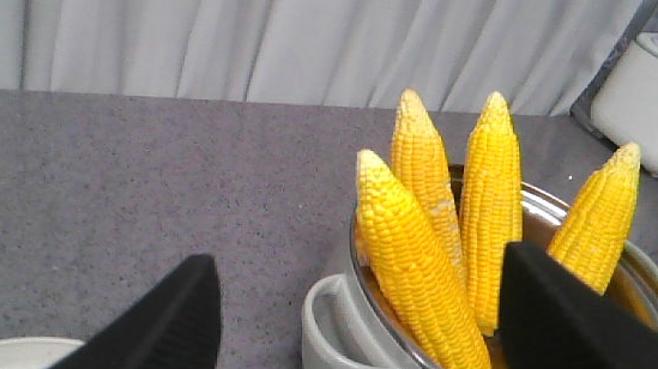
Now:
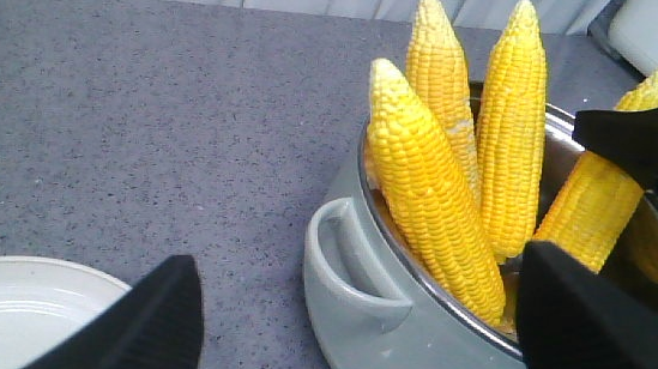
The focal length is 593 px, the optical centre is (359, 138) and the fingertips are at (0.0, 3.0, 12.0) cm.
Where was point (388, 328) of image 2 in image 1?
out of view
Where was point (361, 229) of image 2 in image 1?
[353, 303]
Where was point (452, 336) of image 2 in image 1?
out of view
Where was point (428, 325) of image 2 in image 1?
out of view
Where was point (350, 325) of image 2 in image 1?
out of view
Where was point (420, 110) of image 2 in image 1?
[401, 193]
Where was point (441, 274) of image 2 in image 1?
[428, 344]
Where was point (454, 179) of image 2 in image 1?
[435, 254]
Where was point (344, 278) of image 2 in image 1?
[338, 349]
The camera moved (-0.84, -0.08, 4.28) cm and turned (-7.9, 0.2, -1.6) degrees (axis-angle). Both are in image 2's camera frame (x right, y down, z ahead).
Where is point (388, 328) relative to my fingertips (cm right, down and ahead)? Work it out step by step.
In image 1: out of view, so can't triangulate
Estimated depth ~ 31.2 cm
Right of the camera = (x - centre x) * depth / focal length = (388 - 359) * 31.2 / 593 = 1.5 cm
Down from the camera = (y - centre y) * depth / focal length = (328 - 138) * 31.2 / 593 = 10.0 cm
Offset = (right, down, depth) - fingertips = (1.5, 10.0, 31.2) - (0.0, 3.0, 12.0) = (1.5, 7.0, 19.2) cm
Between the fingers? no
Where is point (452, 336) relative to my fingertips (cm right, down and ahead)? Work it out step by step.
In image 1: out of view, so can't triangulate
Estimated depth ~ 28.8 cm
Right of the camera = (x - centre x) * depth / focal length = (452 - 359) * 28.8 / 593 = 4.5 cm
Down from the camera = (y - centre y) * depth / focal length = (336 - 138) * 28.8 / 593 = 9.6 cm
Offset = (right, down, depth) - fingertips = (4.5, 9.6, 28.8) - (0.0, 3.0, 12.0) = (4.5, 6.6, 16.8) cm
Between the fingers? no
